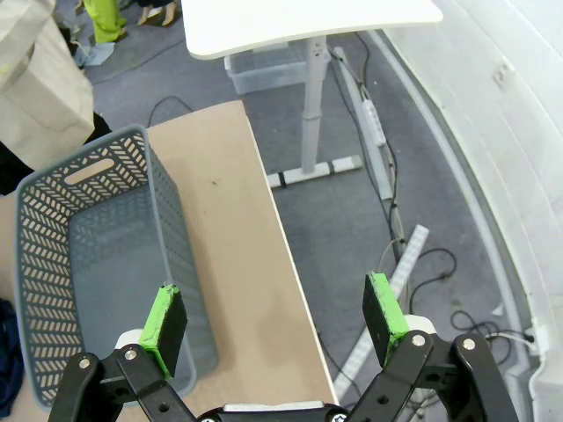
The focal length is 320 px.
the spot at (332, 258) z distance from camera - 51in.
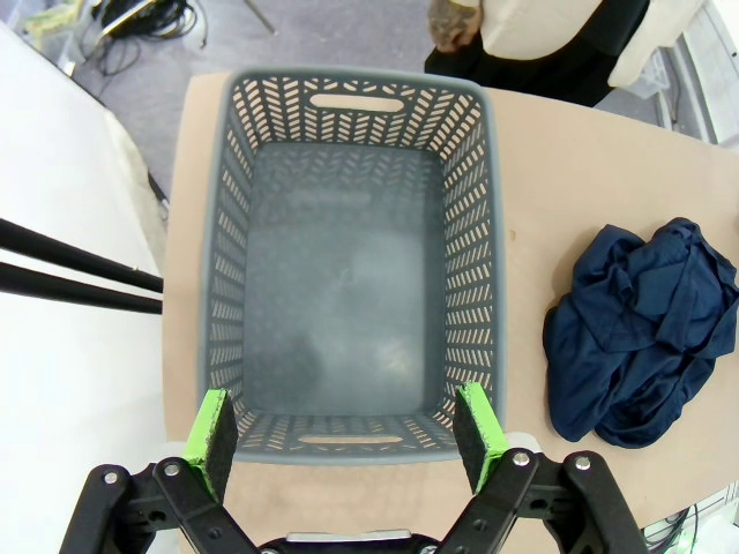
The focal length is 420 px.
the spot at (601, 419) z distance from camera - 16in.
